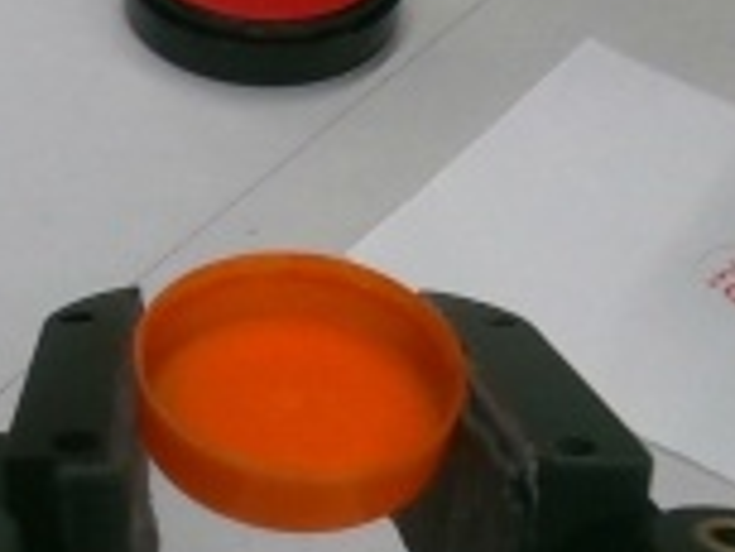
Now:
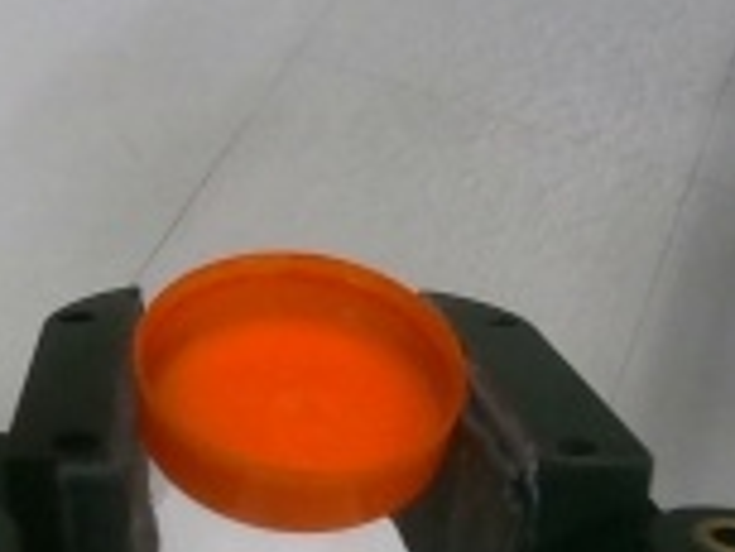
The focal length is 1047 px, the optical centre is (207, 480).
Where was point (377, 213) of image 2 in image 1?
out of view
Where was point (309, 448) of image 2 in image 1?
moved
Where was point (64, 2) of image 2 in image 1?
out of view
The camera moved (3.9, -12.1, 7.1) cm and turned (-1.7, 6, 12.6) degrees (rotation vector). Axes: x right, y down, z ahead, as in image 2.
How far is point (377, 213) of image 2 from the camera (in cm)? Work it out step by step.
Same point in image 1: out of view, so can't triangulate
Depth by eye ≈ 21.6 cm
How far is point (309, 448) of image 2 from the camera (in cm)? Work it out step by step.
Same point in image 1: it moved, so can't triangulate
Depth by eye ≈ 7.2 cm
